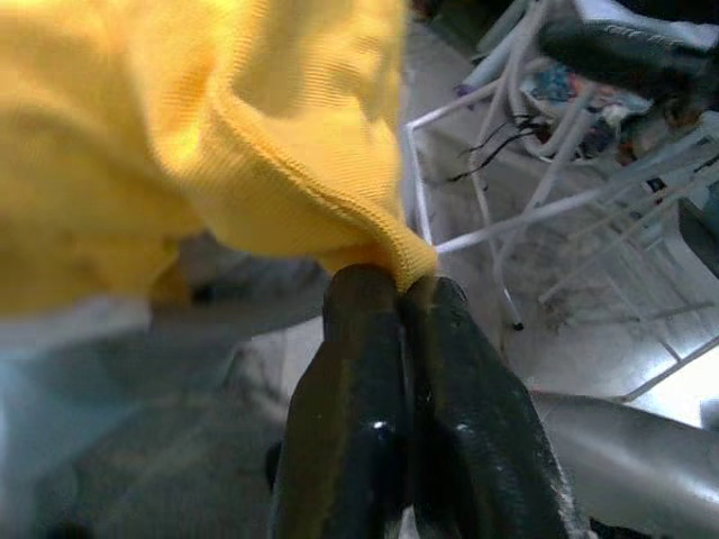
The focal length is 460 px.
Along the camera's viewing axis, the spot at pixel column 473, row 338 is 6.8cm out.
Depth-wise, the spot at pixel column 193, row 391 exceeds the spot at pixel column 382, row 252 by 67.1cm.
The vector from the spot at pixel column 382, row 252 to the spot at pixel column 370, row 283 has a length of 0.7cm.
